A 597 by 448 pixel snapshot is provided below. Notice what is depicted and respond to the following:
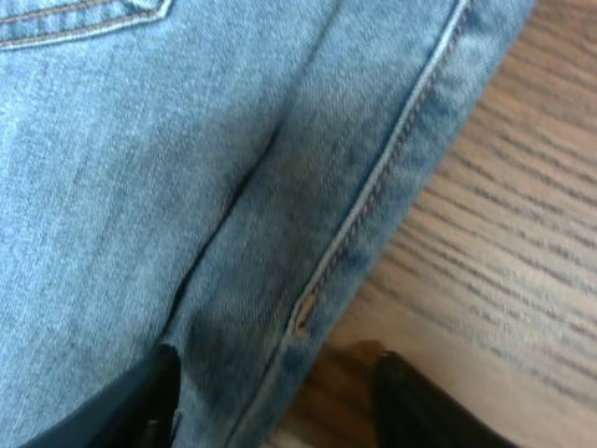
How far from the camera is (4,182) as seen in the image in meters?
0.12

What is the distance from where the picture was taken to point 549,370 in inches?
3.71

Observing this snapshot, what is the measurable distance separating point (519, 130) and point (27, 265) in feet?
0.46

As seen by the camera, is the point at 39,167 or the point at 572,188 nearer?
the point at 572,188

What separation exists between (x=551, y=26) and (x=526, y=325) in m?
0.07

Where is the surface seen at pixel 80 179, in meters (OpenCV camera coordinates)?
(-0.063, -0.013, 0.114)

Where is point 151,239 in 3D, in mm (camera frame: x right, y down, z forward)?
(-40, 4, 107)

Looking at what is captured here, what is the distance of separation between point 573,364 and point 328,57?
9.1 centimetres

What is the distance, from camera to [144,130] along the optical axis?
10.9 centimetres

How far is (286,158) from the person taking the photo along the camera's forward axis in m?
0.10

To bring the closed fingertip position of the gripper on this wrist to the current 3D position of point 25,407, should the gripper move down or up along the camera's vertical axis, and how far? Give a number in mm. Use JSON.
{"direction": "down", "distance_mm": 20}

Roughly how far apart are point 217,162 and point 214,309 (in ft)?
0.12

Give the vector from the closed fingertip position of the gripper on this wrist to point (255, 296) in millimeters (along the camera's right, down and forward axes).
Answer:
(-5, -16, 5)

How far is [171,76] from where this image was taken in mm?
108

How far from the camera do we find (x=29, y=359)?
11.4 cm

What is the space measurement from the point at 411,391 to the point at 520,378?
0.126 feet

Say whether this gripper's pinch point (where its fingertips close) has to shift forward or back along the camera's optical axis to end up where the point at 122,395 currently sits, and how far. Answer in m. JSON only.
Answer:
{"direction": "back", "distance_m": 0.028}

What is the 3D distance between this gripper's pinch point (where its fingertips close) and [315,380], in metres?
0.01

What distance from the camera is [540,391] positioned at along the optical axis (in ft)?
0.31

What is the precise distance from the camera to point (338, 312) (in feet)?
0.33

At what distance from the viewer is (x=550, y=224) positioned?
0.10 meters

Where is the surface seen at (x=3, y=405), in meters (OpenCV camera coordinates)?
(-0.088, 0.054, 0.115)

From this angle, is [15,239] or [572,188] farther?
[15,239]

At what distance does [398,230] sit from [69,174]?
3.72 inches
